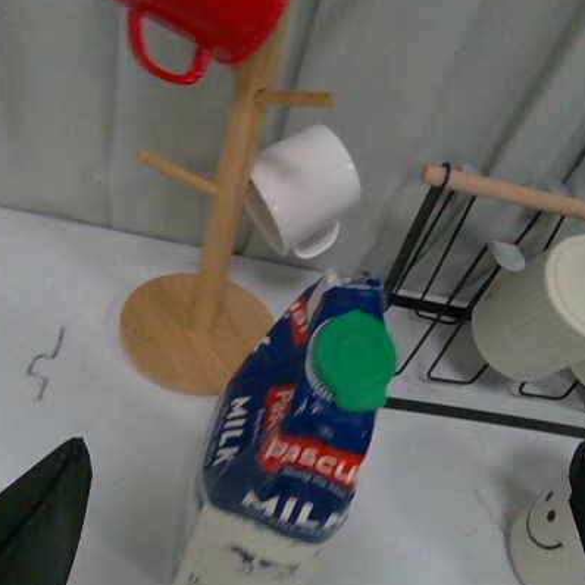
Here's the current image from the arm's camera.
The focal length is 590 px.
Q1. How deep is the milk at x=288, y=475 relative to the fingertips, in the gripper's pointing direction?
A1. 8.6 centimetres

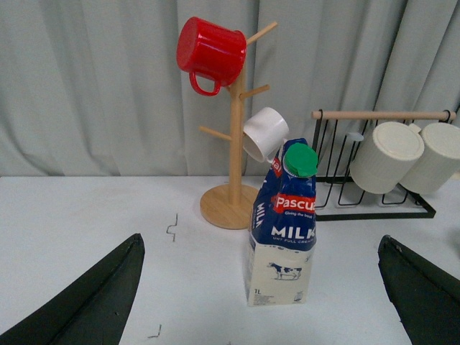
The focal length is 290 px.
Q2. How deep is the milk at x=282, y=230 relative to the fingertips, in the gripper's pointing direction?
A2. 14.0 centimetres

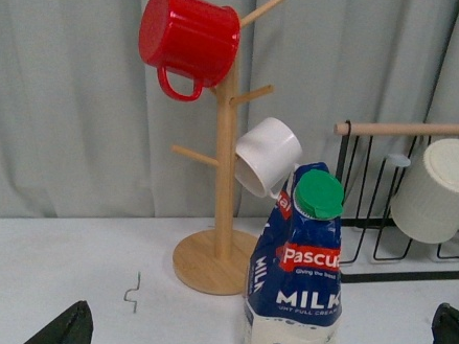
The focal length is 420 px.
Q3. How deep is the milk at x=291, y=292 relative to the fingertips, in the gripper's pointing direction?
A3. 14.1 centimetres

